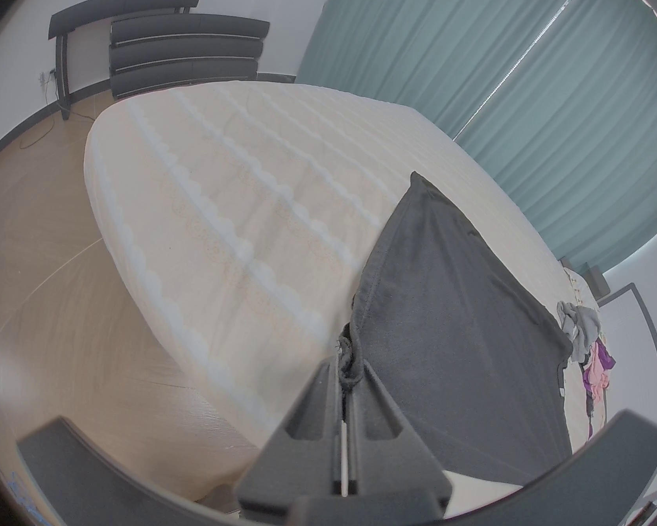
nearer of the point at (225,412) and the point at (401,306): point at (225,412)
nearer of the point at (480,90) and the point at (216,161): point at (216,161)
nearer of the point at (399,293) and the point at (190,350): point at (190,350)
the point at (383,100) z-depth (inches): 52.8
the point at (480,90)–the point at (216,161) distance (inches): 66.7
straight-line distance the point at (399,293) to the point at (401,306) (inches): 0.5
Euclidean distance the point at (225,412) to the point at (383,100) (inches): 77.0
